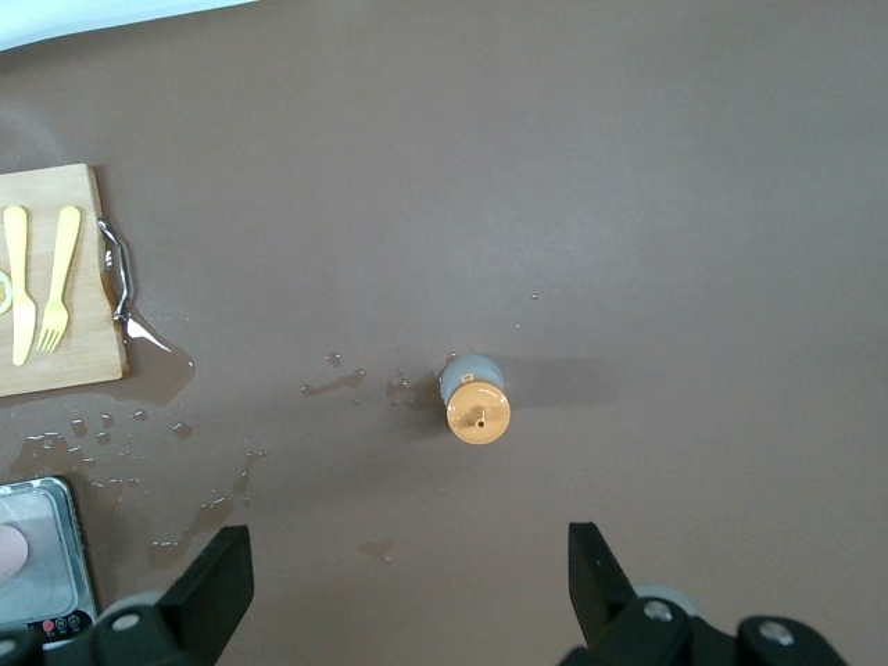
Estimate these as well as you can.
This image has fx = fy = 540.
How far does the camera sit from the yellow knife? It's 0.577 metres away.
